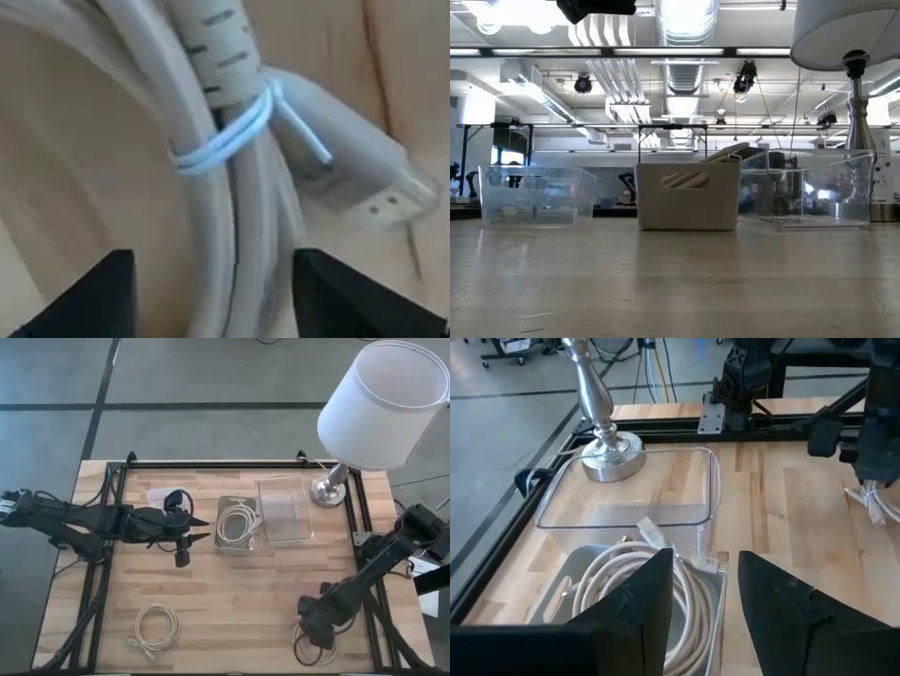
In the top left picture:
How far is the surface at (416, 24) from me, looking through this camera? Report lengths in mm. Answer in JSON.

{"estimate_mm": 116}

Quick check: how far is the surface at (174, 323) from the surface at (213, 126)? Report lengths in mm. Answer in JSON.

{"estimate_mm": 62}

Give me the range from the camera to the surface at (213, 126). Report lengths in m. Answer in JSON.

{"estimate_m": 0.097}

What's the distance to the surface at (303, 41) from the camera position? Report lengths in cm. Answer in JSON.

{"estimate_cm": 11.9}

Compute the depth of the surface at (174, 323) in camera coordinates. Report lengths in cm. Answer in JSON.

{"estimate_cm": 14.0}

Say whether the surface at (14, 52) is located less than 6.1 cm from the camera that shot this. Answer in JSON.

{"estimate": false}

